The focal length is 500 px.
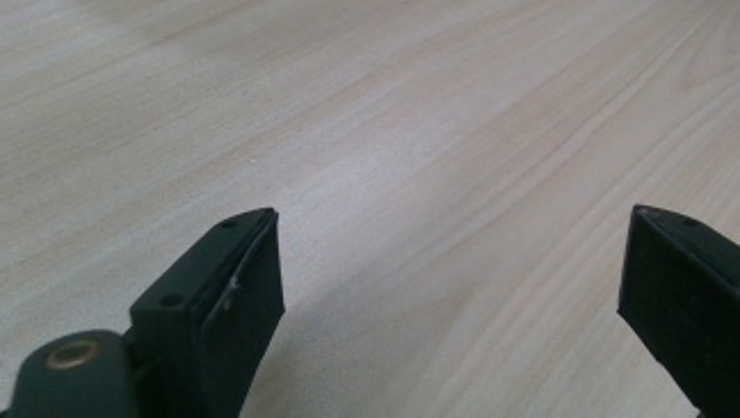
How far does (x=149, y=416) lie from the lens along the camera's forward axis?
0.217 feet

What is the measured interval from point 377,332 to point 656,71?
160 mm

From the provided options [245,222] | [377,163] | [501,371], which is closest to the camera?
[245,222]

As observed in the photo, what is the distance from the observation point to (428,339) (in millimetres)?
134

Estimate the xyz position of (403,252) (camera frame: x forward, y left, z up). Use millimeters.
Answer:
(144, -10, -13)

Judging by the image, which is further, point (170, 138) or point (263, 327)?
point (170, 138)

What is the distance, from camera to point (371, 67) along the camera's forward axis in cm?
17.1

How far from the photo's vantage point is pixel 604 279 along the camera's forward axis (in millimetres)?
150

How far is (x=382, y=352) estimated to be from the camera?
0.429 ft

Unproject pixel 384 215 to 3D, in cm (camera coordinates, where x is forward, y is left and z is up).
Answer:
(14.8, -0.5, -0.2)

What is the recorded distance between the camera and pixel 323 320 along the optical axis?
13.2 cm

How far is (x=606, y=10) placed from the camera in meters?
0.207

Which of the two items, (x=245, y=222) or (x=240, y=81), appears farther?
(x=240, y=81)

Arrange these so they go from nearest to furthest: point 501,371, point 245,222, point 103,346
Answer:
point 103,346, point 245,222, point 501,371

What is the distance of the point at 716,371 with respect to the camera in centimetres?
7.0

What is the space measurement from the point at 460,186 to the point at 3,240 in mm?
123

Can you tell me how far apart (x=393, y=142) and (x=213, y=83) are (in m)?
0.059

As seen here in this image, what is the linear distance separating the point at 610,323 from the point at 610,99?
89 mm

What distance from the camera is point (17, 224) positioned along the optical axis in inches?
5.12

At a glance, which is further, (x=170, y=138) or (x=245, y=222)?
(x=170, y=138)

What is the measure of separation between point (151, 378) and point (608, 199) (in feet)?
0.490

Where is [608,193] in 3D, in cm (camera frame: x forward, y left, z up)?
(16.5, -8.2, 0.6)

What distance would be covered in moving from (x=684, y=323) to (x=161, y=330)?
0.258 feet
